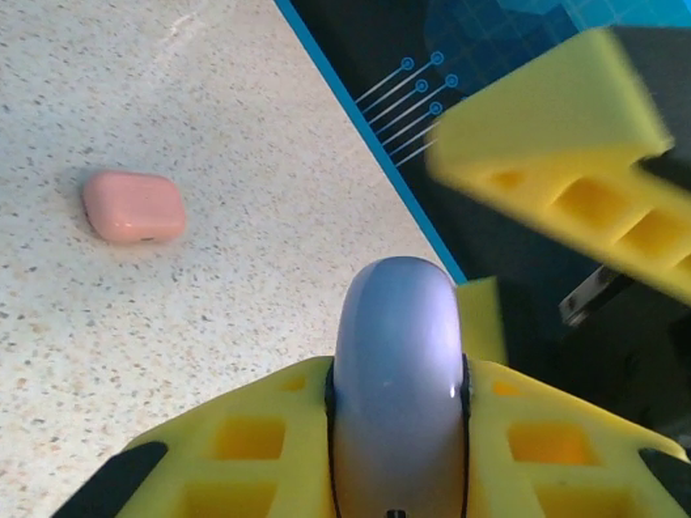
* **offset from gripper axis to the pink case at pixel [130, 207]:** 15.9 cm to the left, then 6.4 cm down
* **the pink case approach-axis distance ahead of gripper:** 19.2 cm
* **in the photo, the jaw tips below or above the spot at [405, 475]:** above
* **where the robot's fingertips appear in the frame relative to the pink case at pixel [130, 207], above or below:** below
